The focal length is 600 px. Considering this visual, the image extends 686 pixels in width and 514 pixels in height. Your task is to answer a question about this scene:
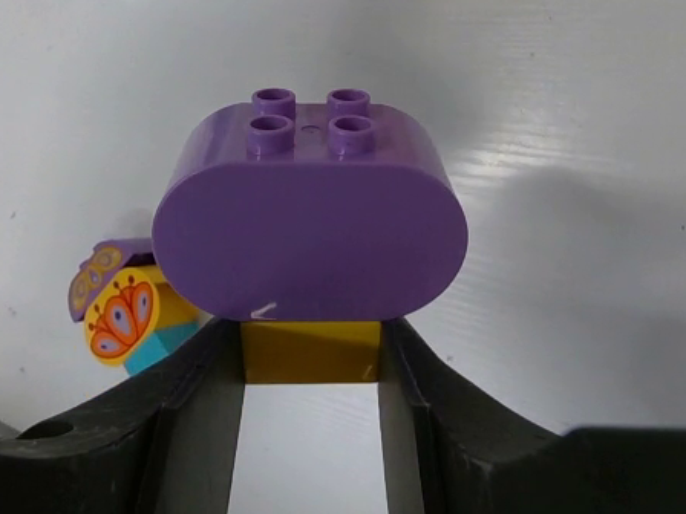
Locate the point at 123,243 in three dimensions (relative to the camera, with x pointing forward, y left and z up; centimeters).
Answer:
(31.8, 11.7, 0.7)

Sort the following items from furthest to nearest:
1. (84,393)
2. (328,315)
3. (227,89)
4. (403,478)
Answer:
(84,393)
(227,89)
(328,315)
(403,478)

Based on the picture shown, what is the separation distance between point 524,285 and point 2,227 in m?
0.350

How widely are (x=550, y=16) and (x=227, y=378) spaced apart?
0.648 ft

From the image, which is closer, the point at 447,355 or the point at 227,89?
the point at 447,355

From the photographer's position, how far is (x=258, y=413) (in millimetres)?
318

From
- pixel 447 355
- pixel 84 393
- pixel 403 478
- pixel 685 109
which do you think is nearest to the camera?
pixel 403 478

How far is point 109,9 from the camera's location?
347mm

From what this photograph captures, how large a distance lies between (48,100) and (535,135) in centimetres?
30.2

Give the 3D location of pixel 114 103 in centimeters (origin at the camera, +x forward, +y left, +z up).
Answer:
(35.0, 13.5, 9.1)

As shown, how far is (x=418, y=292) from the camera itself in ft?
0.407

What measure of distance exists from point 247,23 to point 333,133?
0.717ft

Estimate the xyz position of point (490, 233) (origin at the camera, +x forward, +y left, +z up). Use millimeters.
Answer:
(253, -62, 10)

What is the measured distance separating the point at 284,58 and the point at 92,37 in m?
0.140

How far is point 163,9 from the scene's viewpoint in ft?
1.075

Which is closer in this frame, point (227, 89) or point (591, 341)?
point (591, 341)

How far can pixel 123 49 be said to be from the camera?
0.344m

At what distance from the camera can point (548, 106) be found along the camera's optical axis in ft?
0.782

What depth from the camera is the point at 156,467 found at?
0.243 feet

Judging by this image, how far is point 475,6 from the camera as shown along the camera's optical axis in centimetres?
24.9

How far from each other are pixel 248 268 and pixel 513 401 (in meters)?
0.174

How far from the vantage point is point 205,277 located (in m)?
0.119

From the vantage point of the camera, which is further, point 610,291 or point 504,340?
point 504,340
